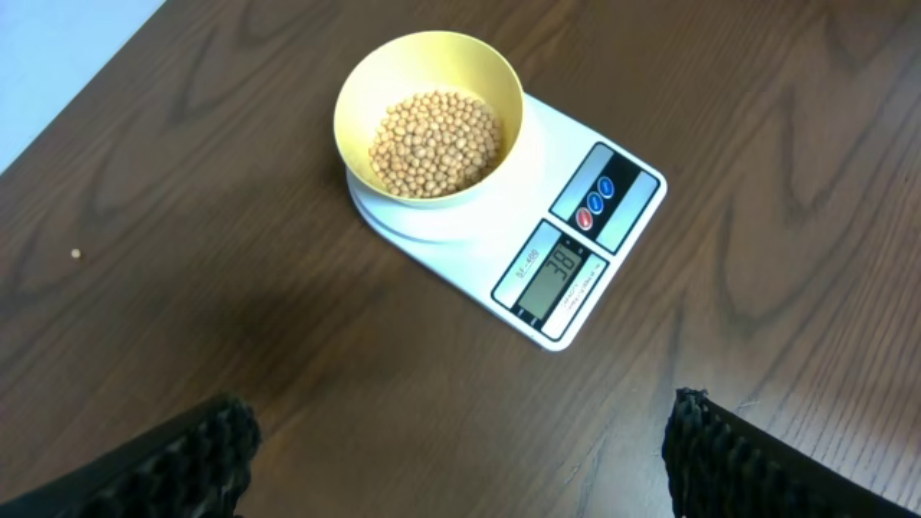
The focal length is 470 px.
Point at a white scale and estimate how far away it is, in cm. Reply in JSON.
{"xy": [528, 246], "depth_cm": 31.9}
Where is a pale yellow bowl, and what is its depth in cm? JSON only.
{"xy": [426, 62], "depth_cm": 31.8}
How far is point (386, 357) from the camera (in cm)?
32.4
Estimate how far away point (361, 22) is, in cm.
41.7
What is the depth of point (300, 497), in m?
0.302
